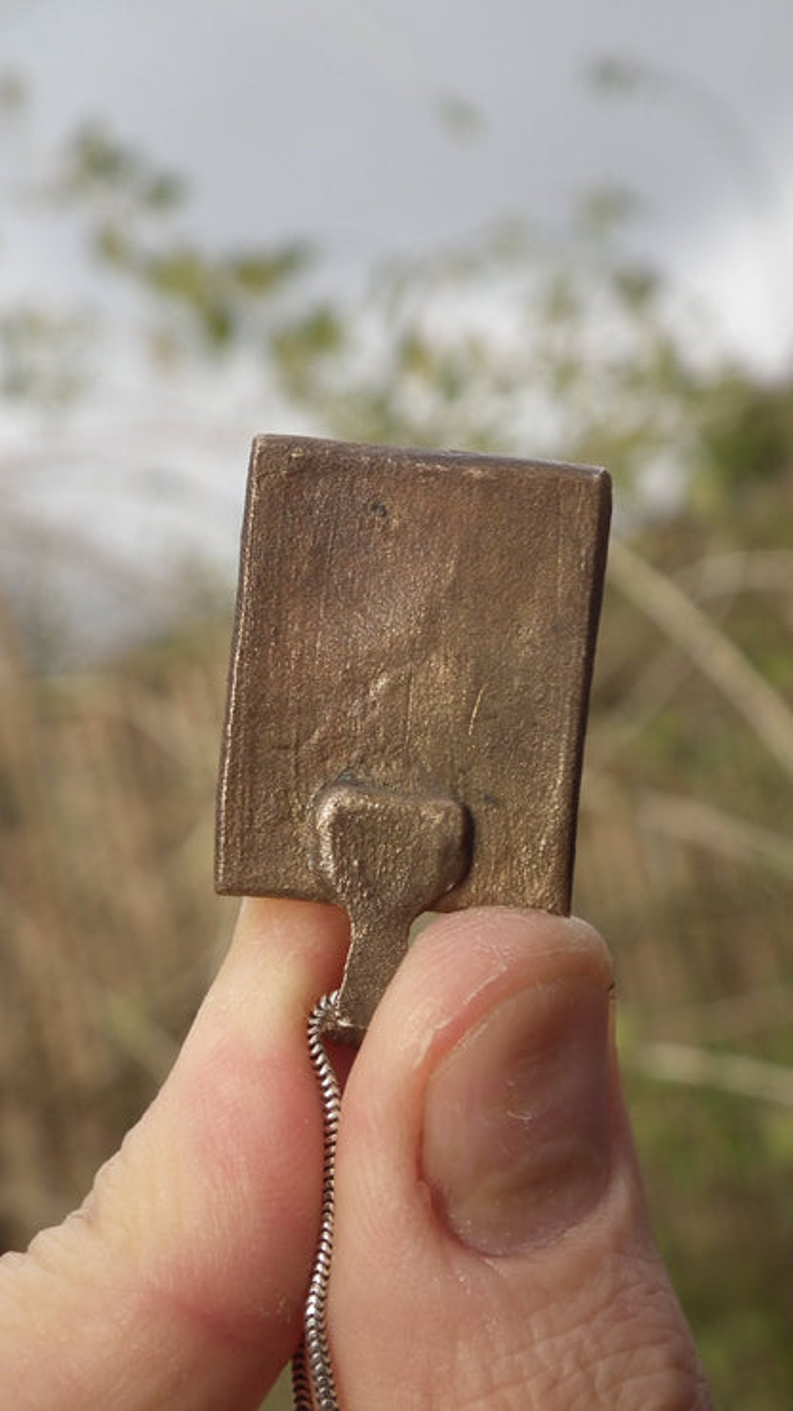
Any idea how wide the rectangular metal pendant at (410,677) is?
Around 2.0 cm.
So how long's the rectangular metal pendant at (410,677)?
Around 3.3 cm.
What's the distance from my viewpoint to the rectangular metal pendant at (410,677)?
Around 13.8 cm.
